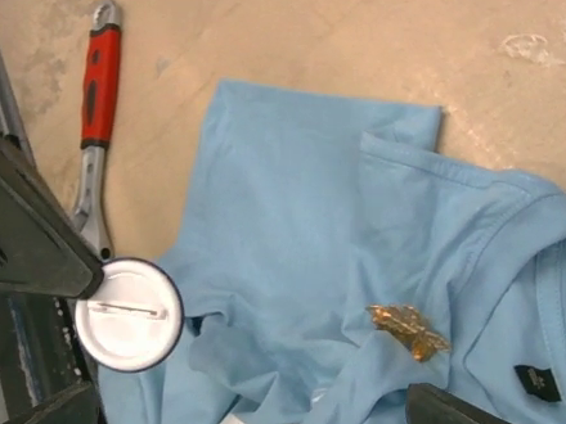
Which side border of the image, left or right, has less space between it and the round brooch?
Left
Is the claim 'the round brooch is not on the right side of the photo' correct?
Yes
